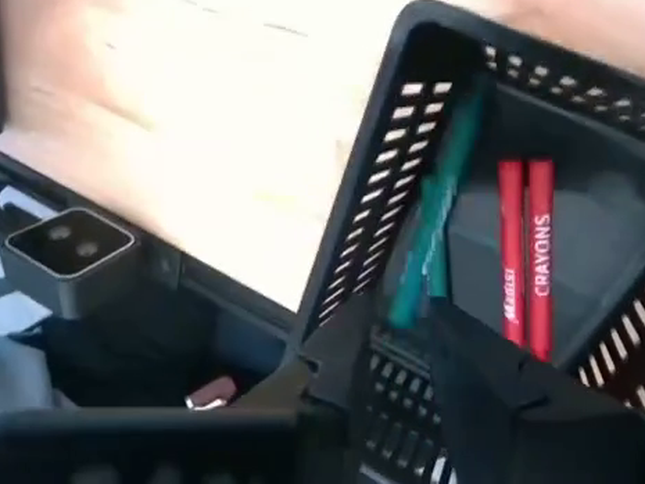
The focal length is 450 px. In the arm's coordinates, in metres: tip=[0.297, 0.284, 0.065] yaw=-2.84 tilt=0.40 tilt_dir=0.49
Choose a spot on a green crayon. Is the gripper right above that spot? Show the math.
Green crayon: at (432, 235)
Where the gripper would land: (462, 210)
Error right in the picture ≈ -0.009 m
Error up in the picture ≈ -0.009 m
Picture right, in the arm's axes = (cos(yaw), sin(yaw)) = (cos(-2.84), sin(-2.84)) = (-0.955, -0.297)
Picture up, in the arm's axes = (-sin(yaw), cos(yaw)) = (0.297, -0.955)
Move = error right × picture right + error up × picture up = -0.009 × (-0.955, -0.297) + (-0.009) × (0.297, -0.955) = (0.006, 0.011) m
Target = tip + move = (0.297, 0.284) + (0.006, 0.011) = (0.303, 0.295) m
Distance to move = √(0.006² + 0.011²) = 0.013 m
Lined up (within 0.02 m)? 0.013 < 0.02, so yes
